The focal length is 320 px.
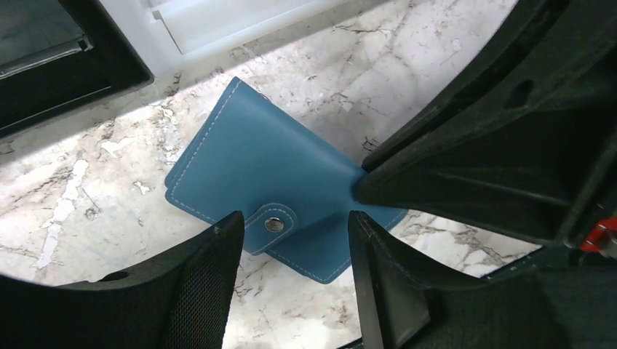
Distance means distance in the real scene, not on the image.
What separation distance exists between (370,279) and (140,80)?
125 millimetres

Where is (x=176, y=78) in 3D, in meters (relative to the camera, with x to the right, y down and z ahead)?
(-0.073, -0.054, 0.169)

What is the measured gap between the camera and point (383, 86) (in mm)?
194

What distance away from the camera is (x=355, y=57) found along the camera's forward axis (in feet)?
0.614

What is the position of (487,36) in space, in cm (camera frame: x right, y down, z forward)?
(11.5, -9.2, 20.3)

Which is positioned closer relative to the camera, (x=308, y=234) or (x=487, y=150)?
(x=487, y=150)

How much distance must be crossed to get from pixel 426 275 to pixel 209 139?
4.33 inches

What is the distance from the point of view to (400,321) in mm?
69

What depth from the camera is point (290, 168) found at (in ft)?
0.490

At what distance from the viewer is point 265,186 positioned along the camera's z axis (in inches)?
6.08

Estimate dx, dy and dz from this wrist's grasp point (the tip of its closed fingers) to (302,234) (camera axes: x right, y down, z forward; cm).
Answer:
(0.2, 1.1, 1.9)

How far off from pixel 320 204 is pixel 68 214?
0.136 metres

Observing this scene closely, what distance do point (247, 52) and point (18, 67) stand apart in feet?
0.320

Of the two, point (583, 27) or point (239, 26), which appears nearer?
point (583, 27)

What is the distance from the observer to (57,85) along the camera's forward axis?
0.412ft

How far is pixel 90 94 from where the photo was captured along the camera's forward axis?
0.133 meters

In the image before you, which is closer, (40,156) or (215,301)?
(215,301)

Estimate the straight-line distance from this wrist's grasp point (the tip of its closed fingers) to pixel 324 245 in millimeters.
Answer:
32

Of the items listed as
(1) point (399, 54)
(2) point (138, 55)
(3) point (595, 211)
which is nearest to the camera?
(3) point (595, 211)

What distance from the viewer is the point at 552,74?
7.9 cm

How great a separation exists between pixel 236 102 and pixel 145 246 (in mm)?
103

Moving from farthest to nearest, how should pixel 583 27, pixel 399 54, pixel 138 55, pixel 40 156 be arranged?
pixel 399 54
pixel 40 156
pixel 138 55
pixel 583 27

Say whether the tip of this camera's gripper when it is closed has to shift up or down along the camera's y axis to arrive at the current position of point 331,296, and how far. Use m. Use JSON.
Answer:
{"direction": "down", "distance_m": 0.059}

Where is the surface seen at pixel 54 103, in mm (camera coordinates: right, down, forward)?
(-107, -31, 130)

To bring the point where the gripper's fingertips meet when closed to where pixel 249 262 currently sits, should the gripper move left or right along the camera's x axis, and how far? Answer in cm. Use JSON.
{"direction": "left", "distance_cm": 3.1}

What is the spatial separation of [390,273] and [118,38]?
0.426 ft

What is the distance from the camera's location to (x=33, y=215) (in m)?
0.164
